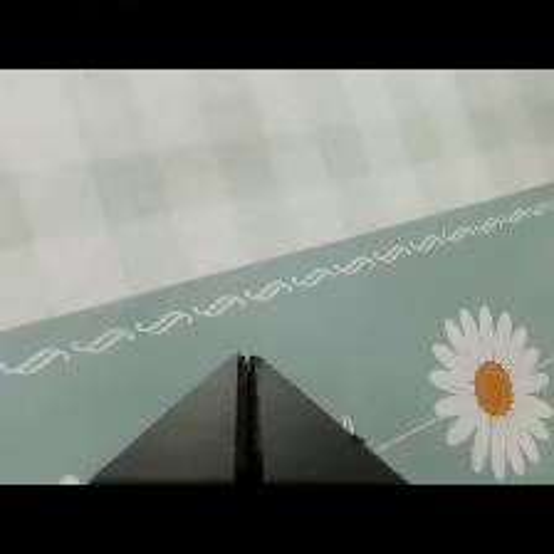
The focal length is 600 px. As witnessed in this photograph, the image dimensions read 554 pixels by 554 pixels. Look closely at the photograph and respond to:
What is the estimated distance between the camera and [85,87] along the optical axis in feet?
1.08

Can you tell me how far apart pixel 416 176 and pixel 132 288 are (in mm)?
234

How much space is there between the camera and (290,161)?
0.39 metres

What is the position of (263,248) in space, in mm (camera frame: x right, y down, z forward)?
(3, -23, 363)

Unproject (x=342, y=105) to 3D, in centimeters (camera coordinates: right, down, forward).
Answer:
(5.9, -12.8, 41.7)

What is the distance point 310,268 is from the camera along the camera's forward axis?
0.38m

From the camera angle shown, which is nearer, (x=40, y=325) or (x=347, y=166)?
(x=40, y=325)

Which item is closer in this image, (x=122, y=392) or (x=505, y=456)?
(x=122, y=392)

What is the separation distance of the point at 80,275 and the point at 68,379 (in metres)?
0.05

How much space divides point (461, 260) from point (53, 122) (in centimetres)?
29.6

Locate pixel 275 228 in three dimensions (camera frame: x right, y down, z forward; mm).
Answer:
(11, -36, 370)

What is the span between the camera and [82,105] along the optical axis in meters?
0.33

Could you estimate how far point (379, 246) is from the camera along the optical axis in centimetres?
40.7

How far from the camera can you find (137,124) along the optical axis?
0.34 m

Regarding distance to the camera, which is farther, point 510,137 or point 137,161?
point 510,137

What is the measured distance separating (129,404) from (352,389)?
5.54 inches

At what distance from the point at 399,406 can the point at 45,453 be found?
21.8cm

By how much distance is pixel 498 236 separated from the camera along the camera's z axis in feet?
1.53

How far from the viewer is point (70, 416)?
292 millimetres

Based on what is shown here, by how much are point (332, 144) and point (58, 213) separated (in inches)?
7.56

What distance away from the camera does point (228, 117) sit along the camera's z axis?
1.216ft
